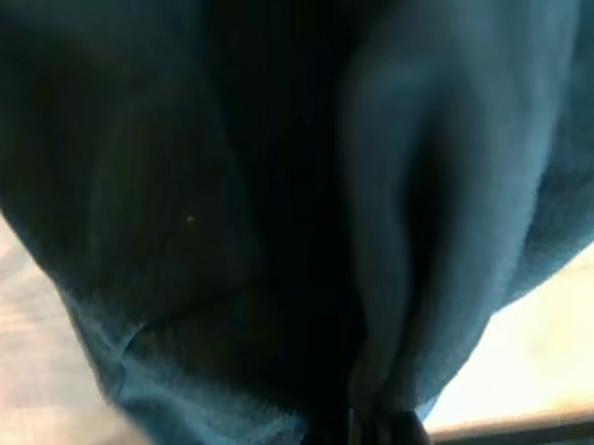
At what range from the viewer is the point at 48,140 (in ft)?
0.656

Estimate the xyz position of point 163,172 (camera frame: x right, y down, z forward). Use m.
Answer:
(-0.040, -0.015, 0.194)

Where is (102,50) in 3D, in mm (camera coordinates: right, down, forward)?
(-56, -51, 188)

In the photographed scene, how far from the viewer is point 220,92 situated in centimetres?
19.7

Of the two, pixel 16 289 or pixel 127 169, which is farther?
pixel 16 289

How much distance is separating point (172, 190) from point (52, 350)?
0.463ft

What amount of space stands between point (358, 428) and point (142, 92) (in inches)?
5.56

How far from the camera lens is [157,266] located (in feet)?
0.635

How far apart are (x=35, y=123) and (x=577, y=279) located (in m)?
0.256

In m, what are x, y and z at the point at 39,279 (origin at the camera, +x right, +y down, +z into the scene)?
(-0.103, 0.023, 0.263)

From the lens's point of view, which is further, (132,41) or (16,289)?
(16,289)

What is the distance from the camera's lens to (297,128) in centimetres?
19.8

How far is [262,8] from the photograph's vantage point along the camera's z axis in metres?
0.186

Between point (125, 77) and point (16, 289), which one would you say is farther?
point (16, 289)

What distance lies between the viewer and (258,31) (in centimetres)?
18.9

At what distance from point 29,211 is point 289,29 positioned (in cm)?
10.0

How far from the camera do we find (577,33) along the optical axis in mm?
207

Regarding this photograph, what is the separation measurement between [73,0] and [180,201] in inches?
2.52

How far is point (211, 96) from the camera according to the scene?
197mm

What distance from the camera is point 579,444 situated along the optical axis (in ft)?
1.353
